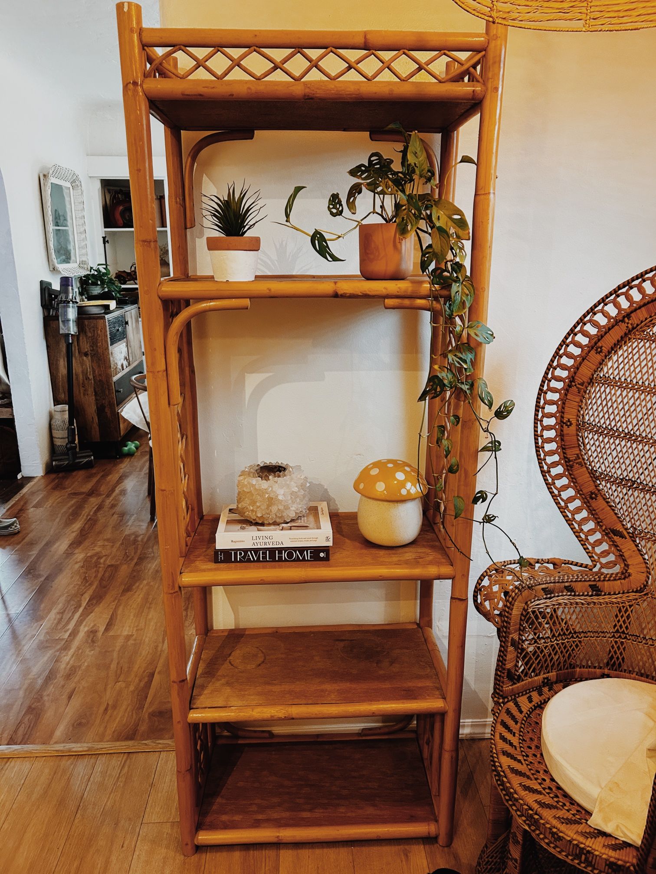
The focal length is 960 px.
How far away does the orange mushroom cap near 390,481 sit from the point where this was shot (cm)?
The camera is 237.1 cm from the orange mushroom cap near 390,481.
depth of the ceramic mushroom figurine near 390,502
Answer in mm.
The camera is 2368 mm from the ceramic mushroom figurine near 390,502.
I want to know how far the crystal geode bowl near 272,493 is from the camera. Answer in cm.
Around 237.3 cm.
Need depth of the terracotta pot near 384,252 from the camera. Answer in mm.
The terracotta pot near 384,252 sits about 2184 mm away.
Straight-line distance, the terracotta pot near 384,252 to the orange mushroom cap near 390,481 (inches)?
That's roughly 22.0 in.
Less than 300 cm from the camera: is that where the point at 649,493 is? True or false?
True.
